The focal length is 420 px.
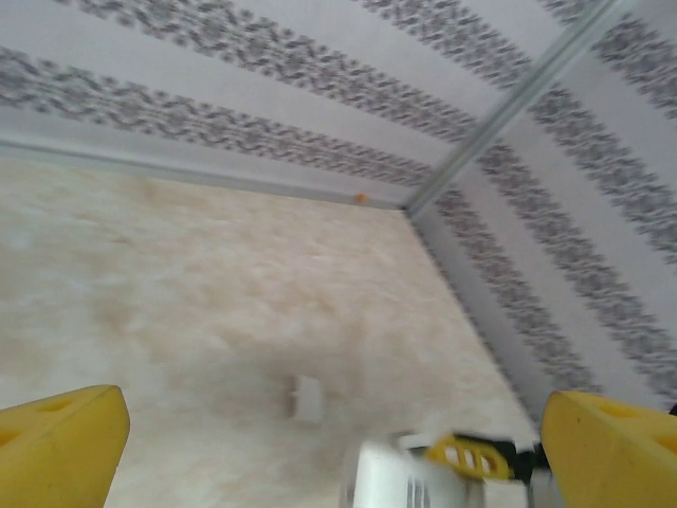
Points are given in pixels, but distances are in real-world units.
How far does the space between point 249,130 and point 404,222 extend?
1.341ft

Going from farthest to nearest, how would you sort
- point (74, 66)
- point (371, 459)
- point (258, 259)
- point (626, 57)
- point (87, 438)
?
point (626, 57) > point (258, 259) > point (74, 66) > point (371, 459) > point (87, 438)

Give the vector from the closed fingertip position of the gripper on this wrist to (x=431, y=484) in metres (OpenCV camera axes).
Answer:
(0.061, 0.107, 0.164)

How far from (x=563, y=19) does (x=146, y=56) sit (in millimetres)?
664

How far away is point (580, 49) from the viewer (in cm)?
72.2

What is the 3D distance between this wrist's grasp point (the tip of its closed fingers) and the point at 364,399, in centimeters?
46.9

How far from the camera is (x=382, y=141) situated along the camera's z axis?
30.45 inches

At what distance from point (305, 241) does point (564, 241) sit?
46.8cm

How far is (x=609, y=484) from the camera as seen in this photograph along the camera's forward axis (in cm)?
7.4

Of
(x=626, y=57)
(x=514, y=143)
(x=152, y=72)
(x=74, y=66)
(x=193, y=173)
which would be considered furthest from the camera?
(x=514, y=143)

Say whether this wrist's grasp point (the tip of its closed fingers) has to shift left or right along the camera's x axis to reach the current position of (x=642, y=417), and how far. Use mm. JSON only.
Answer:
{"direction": "right", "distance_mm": 57}

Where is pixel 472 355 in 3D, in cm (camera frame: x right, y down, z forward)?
(24.9, 17.3, 73.5)

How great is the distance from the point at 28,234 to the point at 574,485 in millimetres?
498

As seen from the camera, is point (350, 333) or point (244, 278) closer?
point (244, 278)

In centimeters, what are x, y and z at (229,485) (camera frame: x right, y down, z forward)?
(-9.5, 21.1, 38.3)

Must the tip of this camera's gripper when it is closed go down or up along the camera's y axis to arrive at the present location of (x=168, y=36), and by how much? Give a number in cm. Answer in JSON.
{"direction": "up", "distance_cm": 28.7}

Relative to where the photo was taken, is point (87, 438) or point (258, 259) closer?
point (87, 438)

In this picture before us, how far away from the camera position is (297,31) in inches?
20.89

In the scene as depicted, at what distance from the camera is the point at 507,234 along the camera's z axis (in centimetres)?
82.5

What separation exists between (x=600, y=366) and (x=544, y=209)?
29.1 centimetres

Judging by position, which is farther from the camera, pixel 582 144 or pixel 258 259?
pixel 582 144

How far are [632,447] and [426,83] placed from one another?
28.16 inches

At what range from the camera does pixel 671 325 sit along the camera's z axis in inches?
24.76

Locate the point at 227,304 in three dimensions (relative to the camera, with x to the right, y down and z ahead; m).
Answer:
(-0.127, 0.057, 0.509)

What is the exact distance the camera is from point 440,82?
70.6 cm

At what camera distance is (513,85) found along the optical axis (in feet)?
2.57

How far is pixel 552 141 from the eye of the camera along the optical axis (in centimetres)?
76.2
